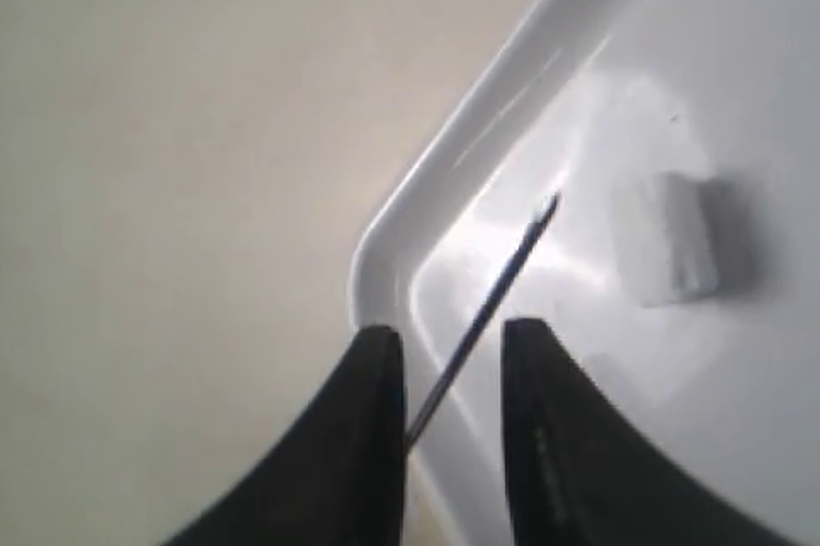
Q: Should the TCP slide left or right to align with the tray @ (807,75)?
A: That's right.
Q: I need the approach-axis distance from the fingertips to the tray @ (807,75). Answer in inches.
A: 2.5 in or so.
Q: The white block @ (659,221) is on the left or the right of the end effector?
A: Easy: right.
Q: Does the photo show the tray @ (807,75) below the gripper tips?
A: No.
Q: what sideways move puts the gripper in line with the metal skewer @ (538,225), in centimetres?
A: From here, 2.4 cm right.
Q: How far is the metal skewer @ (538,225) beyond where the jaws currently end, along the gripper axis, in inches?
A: 3.8 in more.
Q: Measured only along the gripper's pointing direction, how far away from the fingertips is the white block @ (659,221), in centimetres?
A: Looks like 6.0 cm.
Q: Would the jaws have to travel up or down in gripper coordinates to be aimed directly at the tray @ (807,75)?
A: Shift up.
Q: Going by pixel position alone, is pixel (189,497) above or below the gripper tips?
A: Pixel (189,497) appears below the gripper tips in the image.
